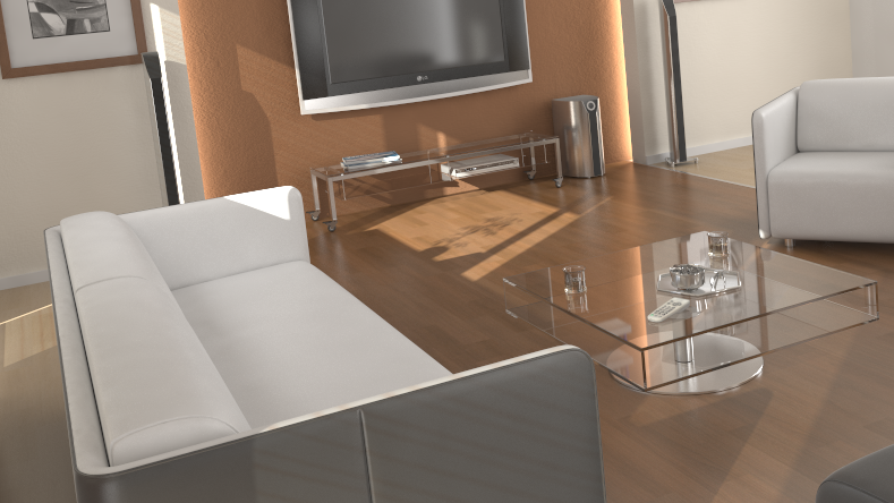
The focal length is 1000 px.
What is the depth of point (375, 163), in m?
6.18
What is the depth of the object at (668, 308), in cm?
307.9
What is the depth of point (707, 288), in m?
3.35
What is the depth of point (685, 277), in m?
3.27
